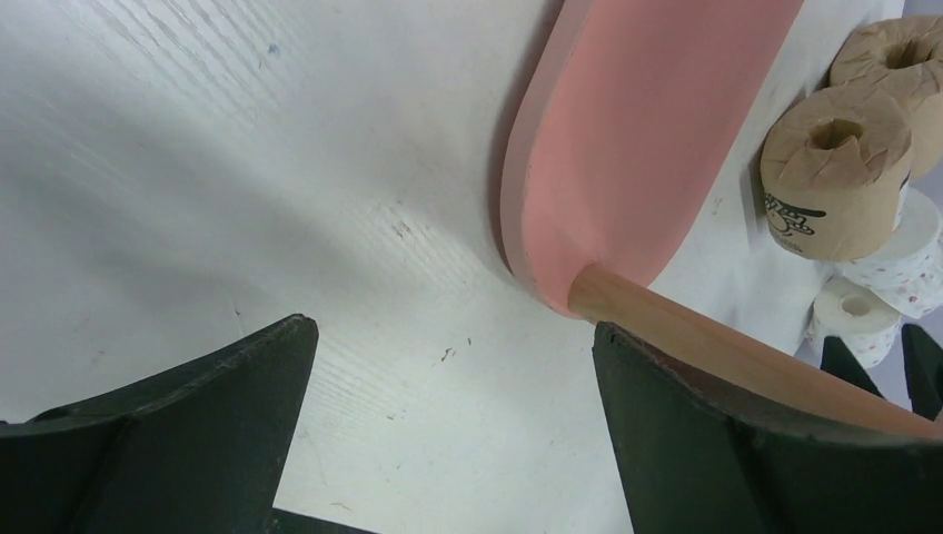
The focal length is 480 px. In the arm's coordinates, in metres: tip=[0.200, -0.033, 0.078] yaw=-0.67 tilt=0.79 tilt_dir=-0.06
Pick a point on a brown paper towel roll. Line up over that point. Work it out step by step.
Brown paper towel roll: at (836, 158)
Where the gripper would land: (346, 251)
Offset right in the picture ≈ 0.385 m
Offset up in the picture ≈ -0.005 m (as if seen from straight overhead; perspective puts the point's pixel above the landing spot)
Picture right, in the arm's axes = (cos(yaw), sin(yaw)) = (cos(-0.67), sin(-0.67)) = (0.784, -0.621)
Picture up, in the arm's axes = (-sin(yaw), cos(yaw)) = (0.621, 0.784)
Move = offset right × picture right + offset up × picture up = 0.385 × (0.784, -0.621) + (-0.005) × (0.621, 0.784) = (0.299, -0.243) m
New position = tip + move = (0.200, -0.033) + (0.299, -0.243) = (0.499, -0.276) m
Length of the move = √(0.299² + (-0.243)²) = 0.385 m
Lined up already (within 0.02 m)? 0.385 ≥ 0.02, so no
